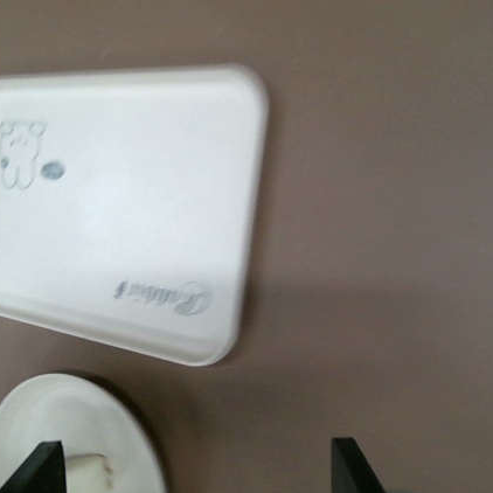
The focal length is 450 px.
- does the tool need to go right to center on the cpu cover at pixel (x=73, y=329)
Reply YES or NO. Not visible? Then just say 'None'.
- None
- tool tip to the tray at pixel (x=116, y=210), distance please
Report lengths in mm. Tell me briefly. Not visible? Then just say 'None'.
- 259mm.
- Where in the image do you see a plate, and how far from the camera (in mm)? Not visible? Then just say 'None'.
- (x=44, y=428), 415mm
